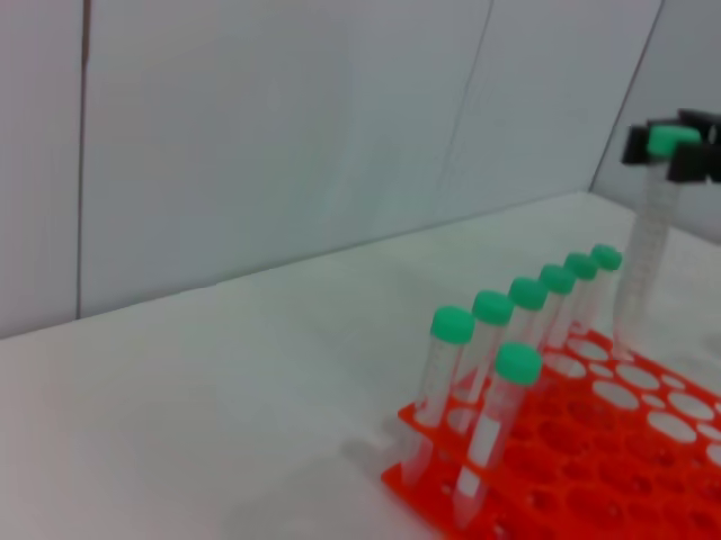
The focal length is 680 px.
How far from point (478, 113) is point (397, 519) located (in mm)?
463

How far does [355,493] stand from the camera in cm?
38.3

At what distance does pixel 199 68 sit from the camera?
452 millimetres

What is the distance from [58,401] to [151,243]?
136 millimetres

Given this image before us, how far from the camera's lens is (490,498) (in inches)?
14.29

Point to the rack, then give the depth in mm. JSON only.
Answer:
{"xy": [586, 456], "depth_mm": 366}

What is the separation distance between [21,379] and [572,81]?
0.682 m

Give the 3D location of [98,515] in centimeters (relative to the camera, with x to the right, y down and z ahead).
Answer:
(-12.3, 11.8, 33.5)

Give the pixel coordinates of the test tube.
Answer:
(646,252)

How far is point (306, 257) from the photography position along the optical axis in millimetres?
626

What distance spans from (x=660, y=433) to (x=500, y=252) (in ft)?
1.150

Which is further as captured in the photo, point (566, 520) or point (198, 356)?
point (198, 356)

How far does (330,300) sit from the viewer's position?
1.863 feet

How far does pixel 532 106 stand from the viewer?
78.6 centimetres

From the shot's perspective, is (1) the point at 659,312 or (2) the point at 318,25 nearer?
(2) the point at 318,25

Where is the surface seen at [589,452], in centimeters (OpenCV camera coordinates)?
(12.6, 9.6, 37.0)

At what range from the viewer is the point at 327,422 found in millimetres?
431

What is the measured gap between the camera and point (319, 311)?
54.9 cm
